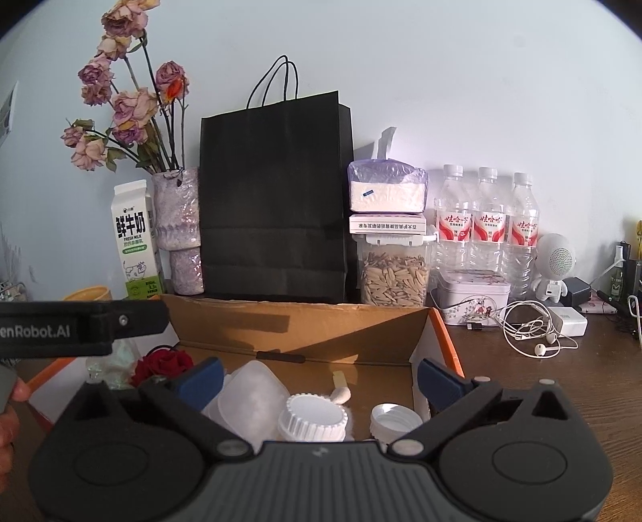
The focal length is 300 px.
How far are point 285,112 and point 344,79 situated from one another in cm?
14.6

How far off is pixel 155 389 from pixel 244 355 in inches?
10.66

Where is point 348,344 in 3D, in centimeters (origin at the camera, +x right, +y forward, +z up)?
(2.8, 31.2, -5.8)

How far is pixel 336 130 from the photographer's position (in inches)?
14.33

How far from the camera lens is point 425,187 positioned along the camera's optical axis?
1.162 feet

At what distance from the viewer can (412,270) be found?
0.403 metres

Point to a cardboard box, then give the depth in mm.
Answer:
[305,329], 315 mm

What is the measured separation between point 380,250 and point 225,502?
39.1 centimetres

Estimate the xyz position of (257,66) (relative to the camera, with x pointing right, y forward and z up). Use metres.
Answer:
(-0.125, 0.448, 0.429)

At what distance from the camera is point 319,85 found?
1.449ft

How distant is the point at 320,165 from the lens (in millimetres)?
393

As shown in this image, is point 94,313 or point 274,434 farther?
point 274,434

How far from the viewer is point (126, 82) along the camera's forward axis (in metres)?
0.506

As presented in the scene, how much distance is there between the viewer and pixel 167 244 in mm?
492

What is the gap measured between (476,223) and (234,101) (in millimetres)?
495

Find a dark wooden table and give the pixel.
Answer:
(562, 382)

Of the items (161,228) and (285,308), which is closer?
(285,308)

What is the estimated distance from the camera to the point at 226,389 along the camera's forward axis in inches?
6.47

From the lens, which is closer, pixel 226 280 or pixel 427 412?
pixel 427 412
